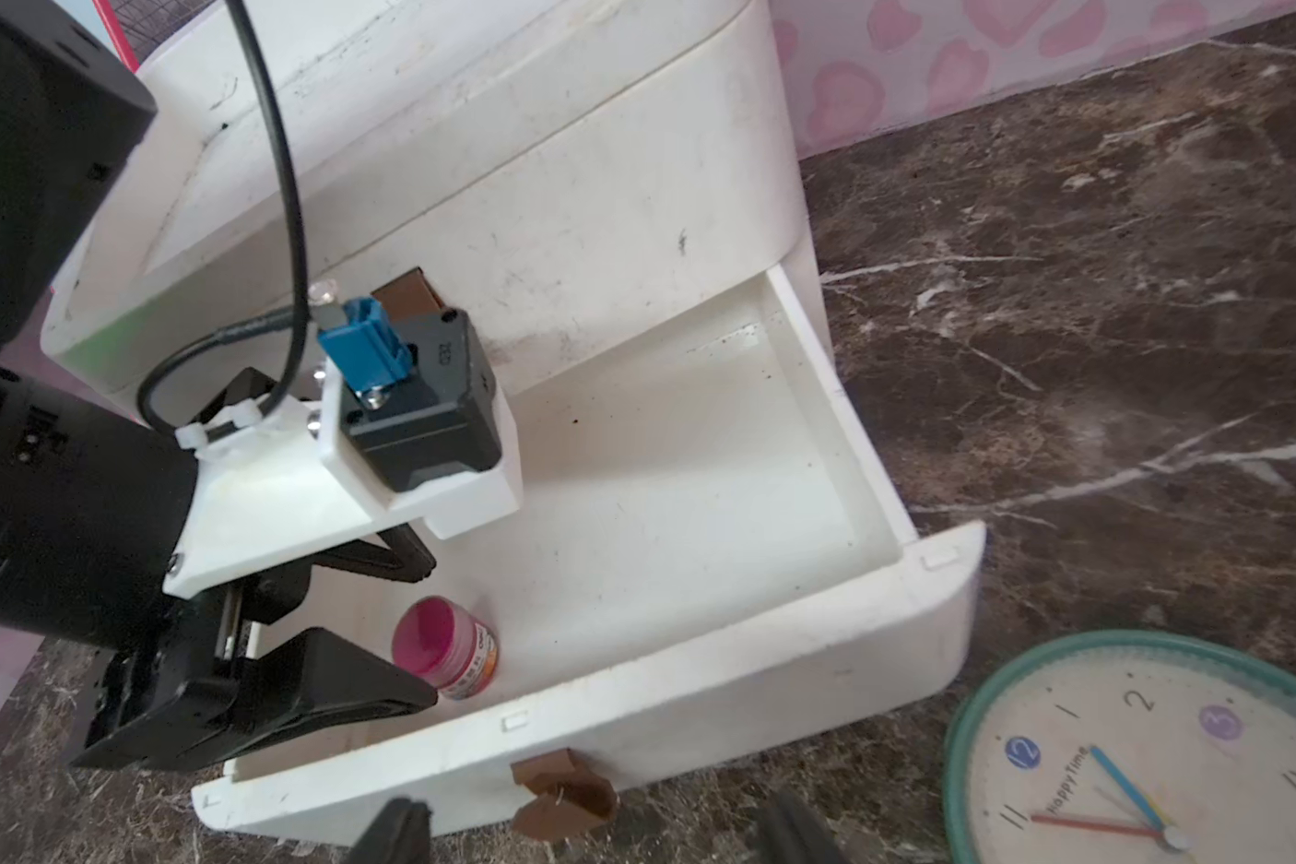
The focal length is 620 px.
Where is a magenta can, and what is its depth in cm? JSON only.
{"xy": [444, 645], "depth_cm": 25.1}
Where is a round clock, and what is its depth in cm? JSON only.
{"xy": [1219, 863], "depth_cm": 18.6}
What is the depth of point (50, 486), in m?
0.150
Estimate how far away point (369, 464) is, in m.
0.160
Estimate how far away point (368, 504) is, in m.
0.161
